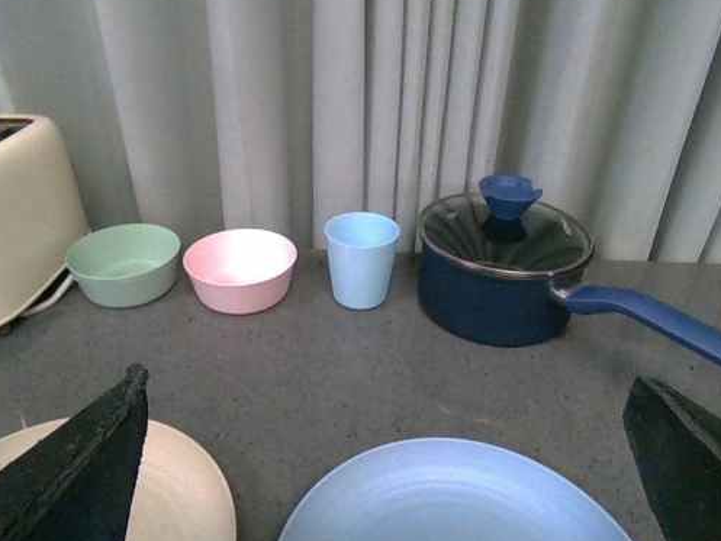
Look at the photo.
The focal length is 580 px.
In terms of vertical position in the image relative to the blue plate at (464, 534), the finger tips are further up.
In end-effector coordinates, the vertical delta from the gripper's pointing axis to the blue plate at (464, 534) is 27 cm down.
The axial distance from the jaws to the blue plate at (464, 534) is 16 cm.
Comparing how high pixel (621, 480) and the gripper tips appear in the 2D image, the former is lower.
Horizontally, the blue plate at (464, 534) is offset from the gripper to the right.
